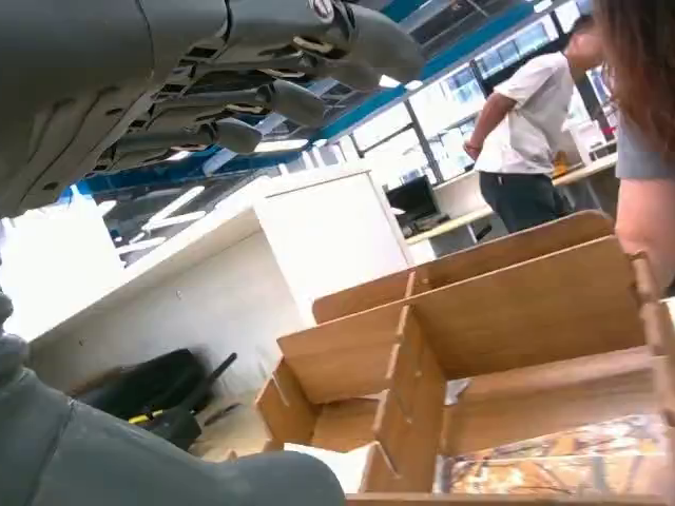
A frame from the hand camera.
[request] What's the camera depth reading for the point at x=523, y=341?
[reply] 0.218m
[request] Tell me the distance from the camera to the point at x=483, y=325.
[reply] 0.223m
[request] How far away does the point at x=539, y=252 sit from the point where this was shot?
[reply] 0.228m
